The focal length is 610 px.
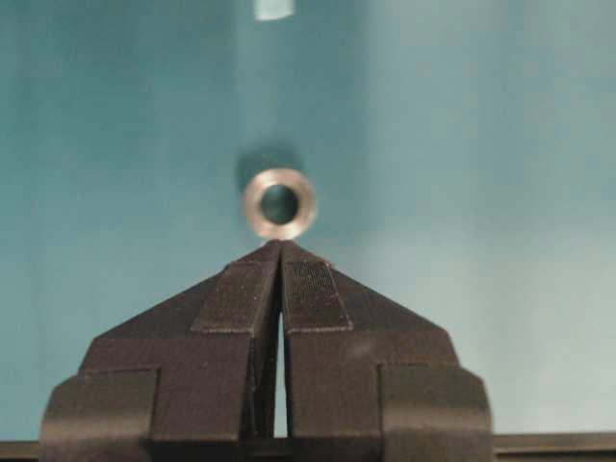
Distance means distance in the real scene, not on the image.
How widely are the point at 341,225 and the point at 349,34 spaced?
64 mm

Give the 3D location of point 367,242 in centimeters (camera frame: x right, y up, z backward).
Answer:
(2.5, -0.5, -21.5)

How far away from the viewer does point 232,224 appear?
0.214 metres

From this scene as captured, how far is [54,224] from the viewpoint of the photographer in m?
0.212

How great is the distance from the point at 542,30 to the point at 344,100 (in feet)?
0.226

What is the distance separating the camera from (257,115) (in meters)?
0.206

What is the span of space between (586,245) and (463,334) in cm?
5.3

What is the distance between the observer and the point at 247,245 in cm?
21.5

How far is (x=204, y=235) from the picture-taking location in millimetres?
214

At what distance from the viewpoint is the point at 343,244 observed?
215 millimetres

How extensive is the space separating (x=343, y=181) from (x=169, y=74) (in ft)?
0.223

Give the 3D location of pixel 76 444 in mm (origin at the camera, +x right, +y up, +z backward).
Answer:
(-24, -23, -66)

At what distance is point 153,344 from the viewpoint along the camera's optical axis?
7.8cm

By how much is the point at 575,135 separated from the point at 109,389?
0.186m

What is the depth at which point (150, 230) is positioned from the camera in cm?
21.3

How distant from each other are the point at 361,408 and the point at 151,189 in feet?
0.510

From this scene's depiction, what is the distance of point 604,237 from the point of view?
21.5 cm

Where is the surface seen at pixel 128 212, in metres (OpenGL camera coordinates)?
(-0.058, 0.005, -0.212)
